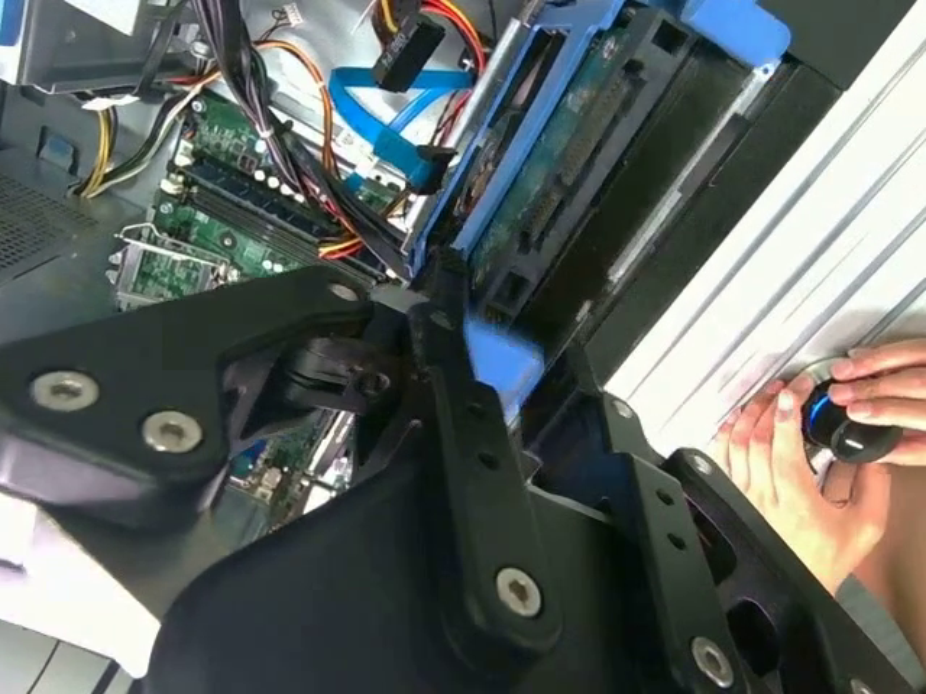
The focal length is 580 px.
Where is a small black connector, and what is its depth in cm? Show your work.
Location: (420, 36)
Edges: (390, 43), (423, 65)
Apparent size = √((423 - 390)² + (65 - 43)²) = 40 px
Real size ≈ 1.2 cm
Depth = focal length · real size / apparent size = 580 · 1.2 / 40 = 17.4 cm
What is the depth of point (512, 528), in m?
0.071
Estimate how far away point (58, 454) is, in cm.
5.8
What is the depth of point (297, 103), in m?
0.352
